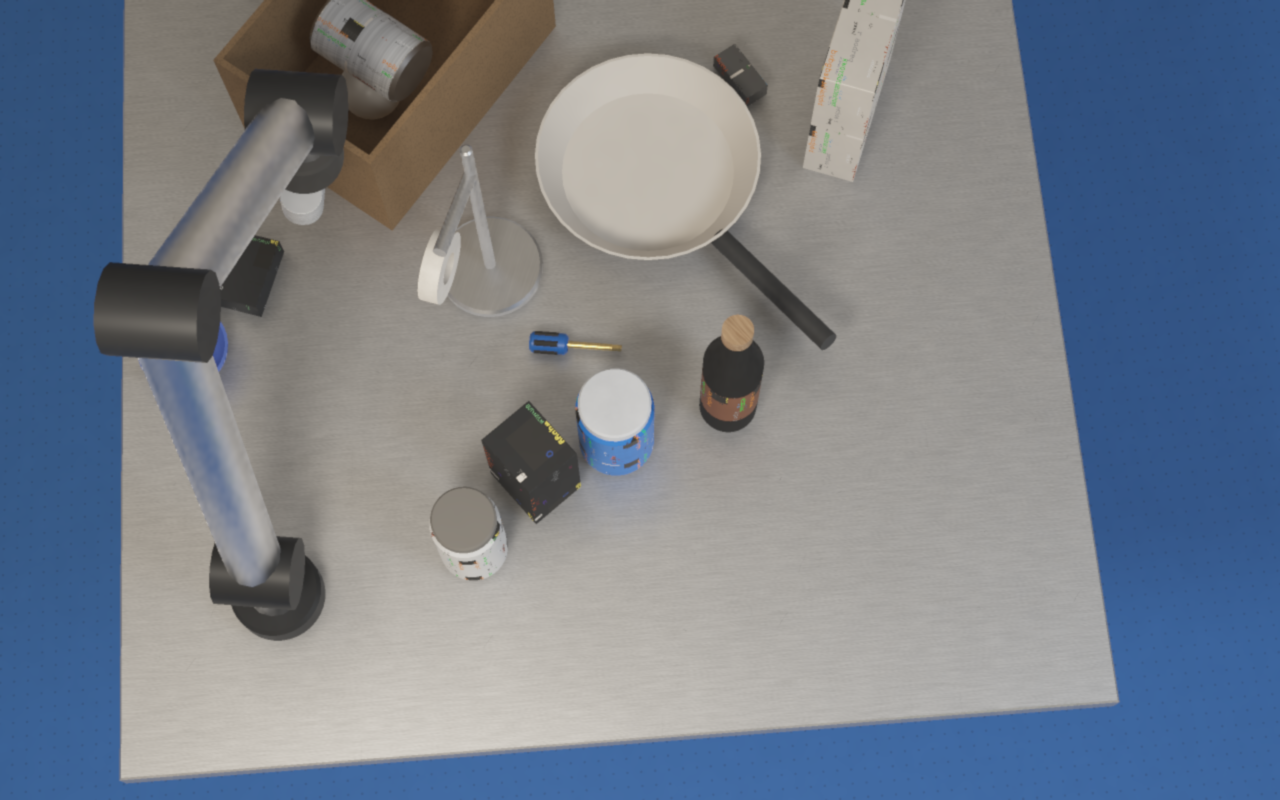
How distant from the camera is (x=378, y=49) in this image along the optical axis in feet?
6.442

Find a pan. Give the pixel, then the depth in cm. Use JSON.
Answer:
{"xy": [658, 167], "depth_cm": 207.0}

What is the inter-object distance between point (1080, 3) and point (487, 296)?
1.473 metres

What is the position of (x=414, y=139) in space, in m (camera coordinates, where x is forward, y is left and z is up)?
(1.955, 0.231, 0.266)

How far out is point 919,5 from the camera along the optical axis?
2.133m

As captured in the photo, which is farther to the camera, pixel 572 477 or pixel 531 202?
pixel 531 202

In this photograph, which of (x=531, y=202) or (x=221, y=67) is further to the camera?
(x=531, y=202)

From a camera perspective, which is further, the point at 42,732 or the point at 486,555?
the point at 42,732

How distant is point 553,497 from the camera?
191.7 centimetres

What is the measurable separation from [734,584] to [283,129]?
66.7 centimetres

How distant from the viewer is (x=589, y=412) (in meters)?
1.851

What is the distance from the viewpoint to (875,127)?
208.8cm

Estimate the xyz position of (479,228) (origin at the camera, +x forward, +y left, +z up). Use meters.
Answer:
(1.919, 0.161, 0.172)

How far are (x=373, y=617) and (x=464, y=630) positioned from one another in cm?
9.3

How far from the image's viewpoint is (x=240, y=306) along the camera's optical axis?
6.582ft

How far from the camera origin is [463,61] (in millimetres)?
1947

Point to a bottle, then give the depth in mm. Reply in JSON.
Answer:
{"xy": [731, 376], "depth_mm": 1833}

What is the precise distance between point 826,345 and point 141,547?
0.728 meters

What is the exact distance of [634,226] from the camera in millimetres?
2049
